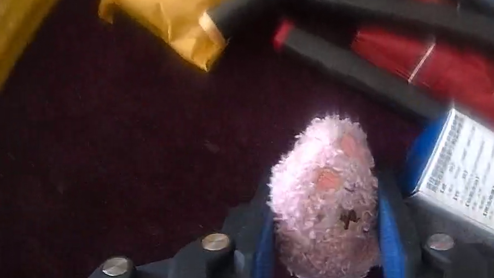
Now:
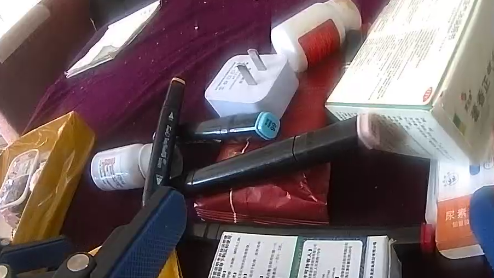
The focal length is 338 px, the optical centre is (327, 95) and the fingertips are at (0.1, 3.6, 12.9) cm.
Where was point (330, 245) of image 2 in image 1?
out of view
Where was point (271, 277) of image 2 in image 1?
out of view
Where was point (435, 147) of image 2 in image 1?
out of view
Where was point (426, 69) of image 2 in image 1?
out of view
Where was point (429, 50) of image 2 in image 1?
out of view
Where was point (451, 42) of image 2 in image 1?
out of view
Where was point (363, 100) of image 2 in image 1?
out of view
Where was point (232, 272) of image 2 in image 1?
[463, 169]
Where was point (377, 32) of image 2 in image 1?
out of view
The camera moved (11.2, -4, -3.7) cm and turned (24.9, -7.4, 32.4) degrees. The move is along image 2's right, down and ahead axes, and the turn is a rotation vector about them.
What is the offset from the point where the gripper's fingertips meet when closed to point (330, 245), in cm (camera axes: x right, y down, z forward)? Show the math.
In image 1: out of view, so can't triangulate
Estimated depth ≈ 11.7 cm
Right of the camera ≈ 0.1 cm
Down from the camera ≈ 5.6 cm
Offset = (right, down, depth) - fingertips = (0.1, 5.6, 11.7) - (0.1, 3.6, 12.9) = (0.0, 2.0, -1.2) cm
Would closing now pinch that exact spot? maybe
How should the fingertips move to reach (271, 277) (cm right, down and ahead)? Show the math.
In image 1: out of view, so can't triangulate
Estimated depth ≈ 11.3 cm
Right of the camera ≈ -2.1 cm
Down from the camera ≈ 6.9 cm
Offset = (right, down, depth) - fingertips = (-2.1, 6.9, 11.3) - (0.1, 3.6, 12.9) = (-2.2, 3.3, -1.6) cm
Would closing now pinch that exact spot? no
